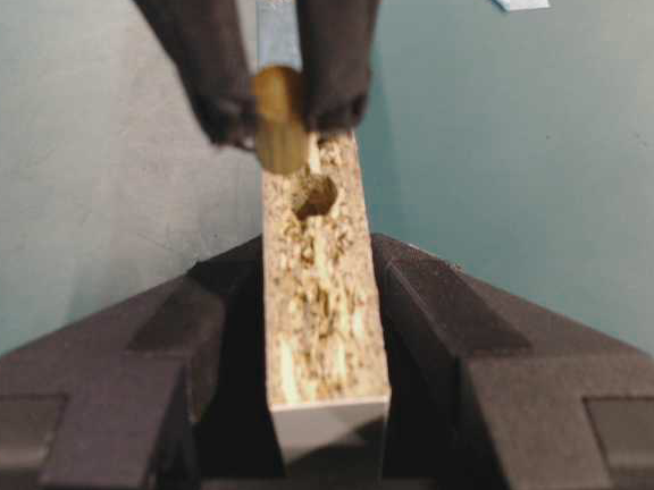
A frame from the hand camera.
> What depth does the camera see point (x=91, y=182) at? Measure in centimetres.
20.6 cm
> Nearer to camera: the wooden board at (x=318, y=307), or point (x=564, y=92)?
the wooden board at (x=318, y=307)
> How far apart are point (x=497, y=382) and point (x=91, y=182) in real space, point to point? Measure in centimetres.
15.2 cm
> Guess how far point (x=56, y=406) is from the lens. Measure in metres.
0.082 m
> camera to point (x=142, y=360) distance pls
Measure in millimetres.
91 mm
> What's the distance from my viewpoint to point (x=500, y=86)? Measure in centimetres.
22.4 cm
